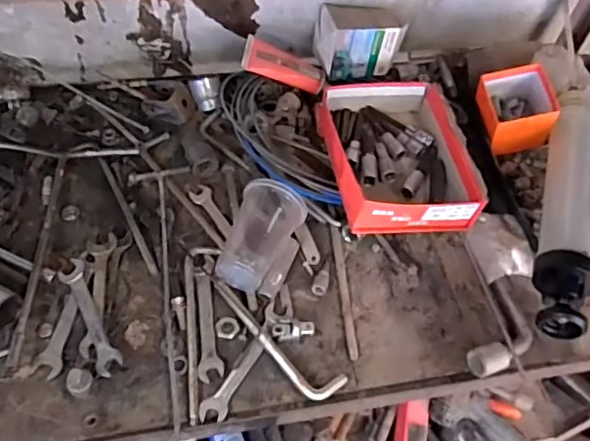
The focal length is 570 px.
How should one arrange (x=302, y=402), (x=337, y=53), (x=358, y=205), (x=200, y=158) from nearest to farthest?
1. (x=302, y=402)
2. (x=358, y=205)
3. (x=200, y=158)
4. (x=337, y=53)

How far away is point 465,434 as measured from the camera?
101.4 cm

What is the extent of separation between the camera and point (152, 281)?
25.41 inches

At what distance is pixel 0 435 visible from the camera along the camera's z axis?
1.783 feet

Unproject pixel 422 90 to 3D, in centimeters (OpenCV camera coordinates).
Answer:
(17.6, -18.0, 79.4)

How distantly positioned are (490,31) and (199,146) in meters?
0.514

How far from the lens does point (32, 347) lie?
586mm

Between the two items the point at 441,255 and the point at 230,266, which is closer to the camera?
the point at 230,266

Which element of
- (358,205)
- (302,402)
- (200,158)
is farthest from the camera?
(200,158)

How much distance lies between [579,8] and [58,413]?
0.878 meters

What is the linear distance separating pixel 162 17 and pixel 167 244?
0.335 metres

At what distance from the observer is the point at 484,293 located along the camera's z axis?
2.180 ft

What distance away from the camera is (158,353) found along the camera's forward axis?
0.596 meters

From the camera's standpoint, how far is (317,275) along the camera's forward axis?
0.660m

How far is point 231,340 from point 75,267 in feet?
0.629

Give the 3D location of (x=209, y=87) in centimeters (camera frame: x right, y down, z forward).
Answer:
(-11.4, -17.8, 76.8)

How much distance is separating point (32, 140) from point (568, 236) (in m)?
0.655

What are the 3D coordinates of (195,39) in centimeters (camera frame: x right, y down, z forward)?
(-14.3, -26.2, 83.0)

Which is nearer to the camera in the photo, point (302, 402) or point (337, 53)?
point (302, 402)

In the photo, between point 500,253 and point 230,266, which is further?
point 500,253

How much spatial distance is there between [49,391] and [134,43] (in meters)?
0.490

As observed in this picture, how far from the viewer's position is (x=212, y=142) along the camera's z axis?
2.476 ft

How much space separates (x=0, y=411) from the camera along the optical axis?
554 millimetres
